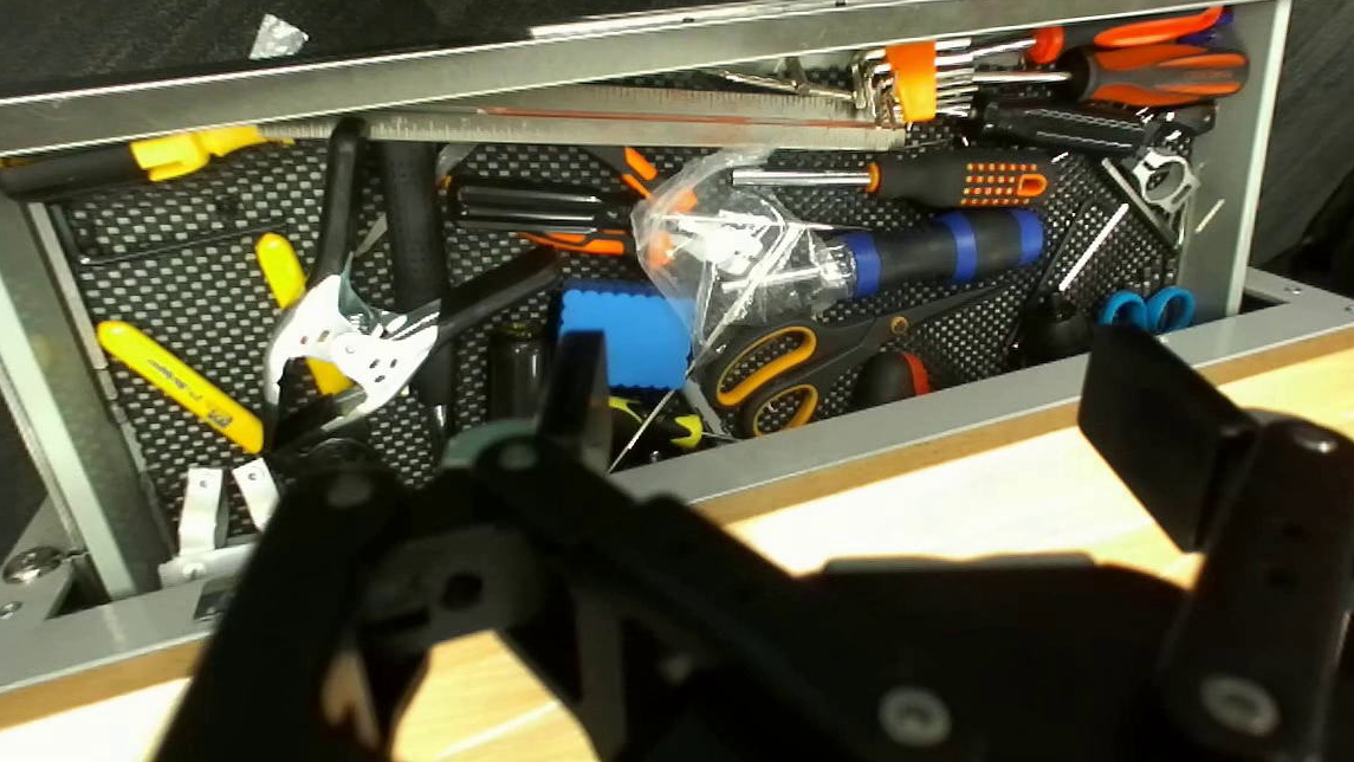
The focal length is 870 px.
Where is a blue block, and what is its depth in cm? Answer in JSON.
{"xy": [617, 308], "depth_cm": 41.1}
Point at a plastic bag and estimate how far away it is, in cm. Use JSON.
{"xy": [729, 254], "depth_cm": 42.5}
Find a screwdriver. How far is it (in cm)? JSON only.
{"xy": [948, 178], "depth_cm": 45.5}
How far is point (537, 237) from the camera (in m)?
0.393
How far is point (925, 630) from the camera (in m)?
0.086
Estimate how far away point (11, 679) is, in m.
0.322
